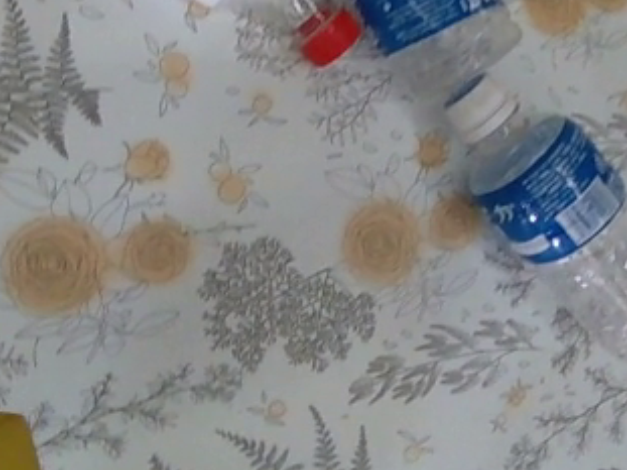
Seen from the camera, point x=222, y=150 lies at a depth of 14.4 in.
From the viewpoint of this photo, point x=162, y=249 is 14.1 in away.
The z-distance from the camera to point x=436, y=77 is 13.9 in.
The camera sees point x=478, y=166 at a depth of 14.9 in.
